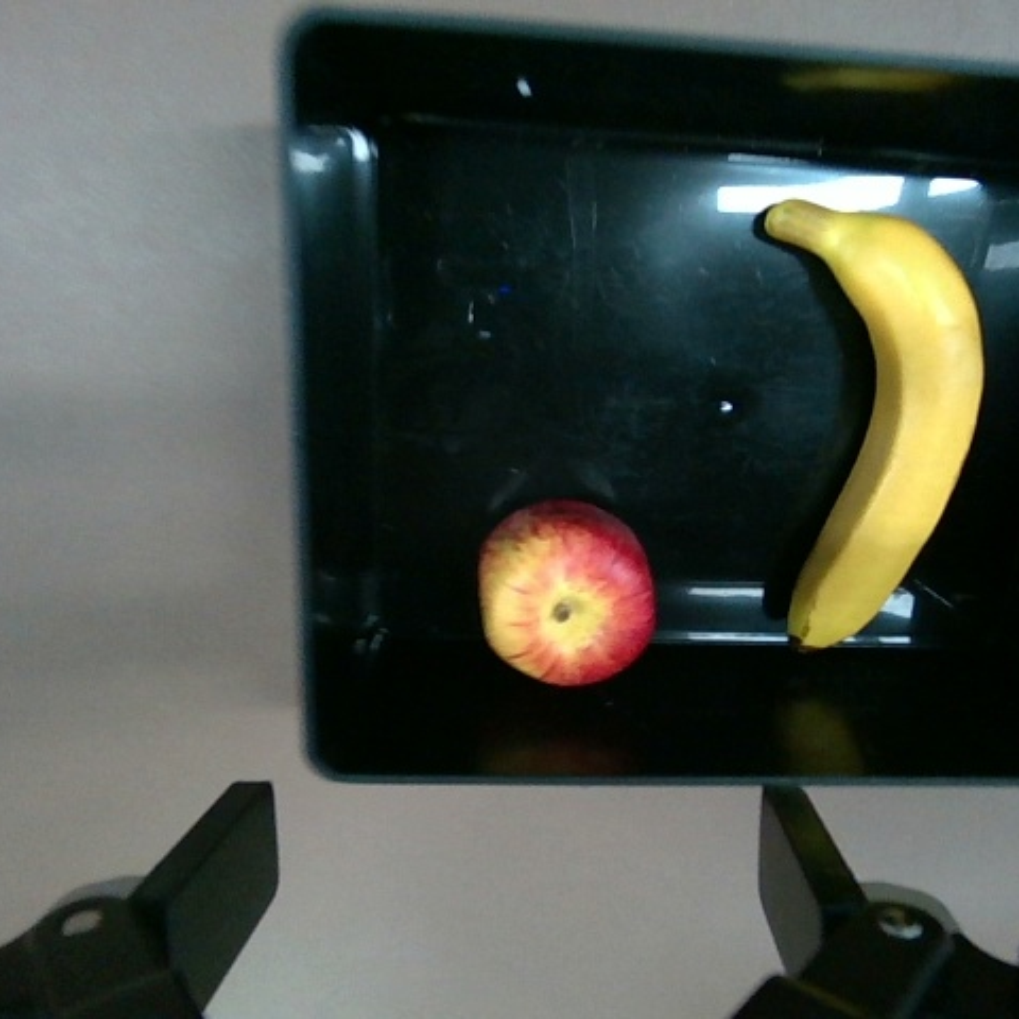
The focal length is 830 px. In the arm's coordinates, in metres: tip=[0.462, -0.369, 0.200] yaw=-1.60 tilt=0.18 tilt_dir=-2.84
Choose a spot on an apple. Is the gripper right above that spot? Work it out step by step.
Apple: pixel (565, 578)
Spot straight below the gripper: (517, 584)
Error right in the image ≈ 0.018 m
Error up in the image ≈ 0.002 m
Image right, in the arm's axes = (cos(yaw), sin(yaw)) = (cos(-1.60), sin(-1.60)) = (-0.029, -1.000)
Image up, in the arm's axes = (-sin(yaw), cos(yaw)) = (1.000, -0.029)
Move = error right × image right + error up × image up = 0.018 × (-0.029, -1.000) + 0.002 × (1.000, -0.029) = (0.001, -0.018) m
Goal = tip + move = (0.462, -0.369) + (0.001, -0.018) = (0.463, -0.387) m
Length of the move = √(0.001² + (-0.018)²) = 0.018 m
Lined up (within 0.02 m)? 0.018 < 0.02, so yes
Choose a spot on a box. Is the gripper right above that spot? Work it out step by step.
Box: pixel (546, 302)
Spot straight below the gripper: (517, 584)
Error right in the image ≈ 0.015 m
Error up in the image ≈ 0.101 m
Image right, in the arm's axes = (cos(yaw), sin(yaw)) = (cos(-1.60), sin(-1.60)) = (-0.029, -1.000)
Image up, in the arm's axes = (-sin(yaw), cos(yaw)) = (1.000, -0.029)
Move = error right × image right + error up × image up = 0.015 × (-0.029, -1.000) + 0.101 × (1.000, -0.029) = (0.101, -0.018) m
Goal = tip + move = (0.462, -0.369) + (0.101, -0.018) = (0.563, -0.387) m
Length of the move = √(0.101² + (-0.018)²) = 0.103 m
Lined up (within 0.02 m)? 0.103 ≥ 0.02, so no
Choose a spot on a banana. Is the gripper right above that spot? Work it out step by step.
Banana: pixel (909, 291)
Spot straight below the gripper: (517, 584)
Error right in the image ≈ 0.152 m
Error up in the image ≈ 0.103 m
Image right, in the arm's axes = (cos(yaw), sin(yaw)) = (cos(-1.60), sin(-1.60)) = (-0.029, -1.000)
Image up, in the arm's axes = (-sin(yaw), cos(yaw)) = (1.000, -0.029)
Move = error right × image right + error up × image up = 0.152 × (-0.029, -1.000) + 0.103 × (1.000, -0.029) = (0.099, -0.155) m
Goal = tip + move = (0.462, -0.369) + (0.099, -0.155) = (0.561, -0.524) m
Length of the move = √(0.099² + (-0.155)²) = 0.184 m
Lined up (within 0.02 m)? 0.184 ≥ 0.02, so no
